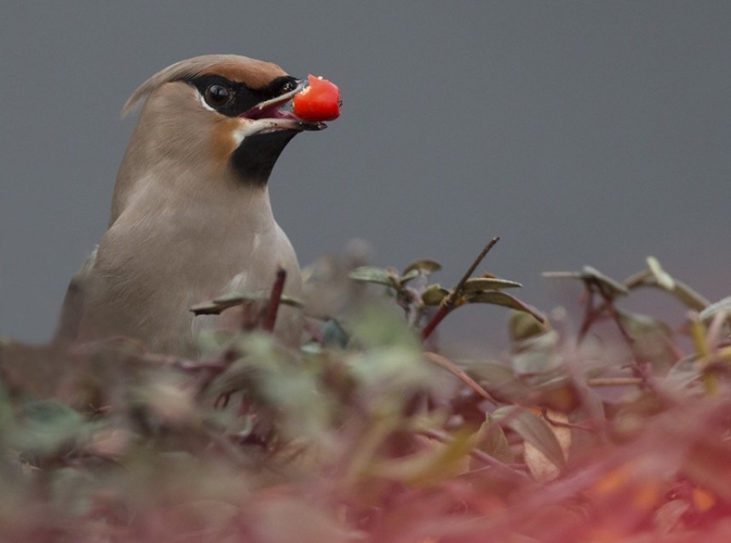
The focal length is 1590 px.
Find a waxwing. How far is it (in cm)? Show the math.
Pixel: (191, 205)
Edges: (135, 338), (255, 60)
Size in pixels = sqrt((255 - 135)^2 + (338 - 60)^2) = 303 px
True size: about 7.6 cm
Distance = focal length * true size / size in pixels = 1590 * 7.6 / 303 = 39.9 cm
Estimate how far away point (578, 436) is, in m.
0.265
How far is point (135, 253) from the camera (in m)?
0.393
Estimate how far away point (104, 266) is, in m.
0.395
